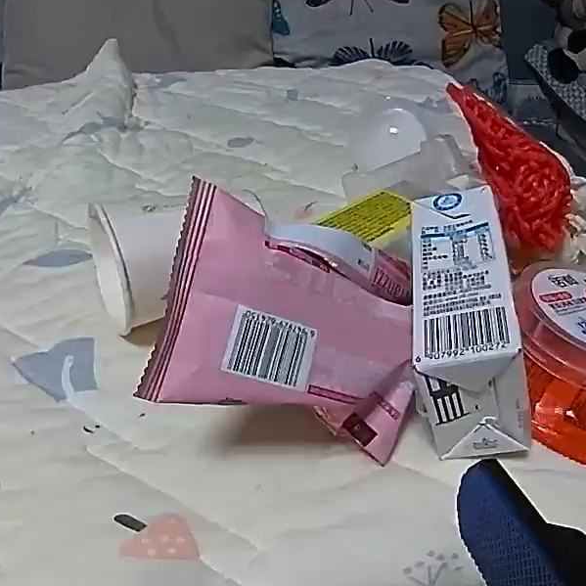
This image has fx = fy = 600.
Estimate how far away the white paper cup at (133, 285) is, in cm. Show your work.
Real size ≈ 5.8 cm
Opposite edges: (132, 330), (137, 209)
Size in pixels = √((137 − 132)² + (330 − 209)²) = 121 px
Distance from the camera = focal length × real size ÷ size in pixels = 600 × 5.8 ÷ 121 = 28.8 cm
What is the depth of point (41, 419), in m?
0.27
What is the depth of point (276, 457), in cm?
24.6
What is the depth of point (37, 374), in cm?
29.3
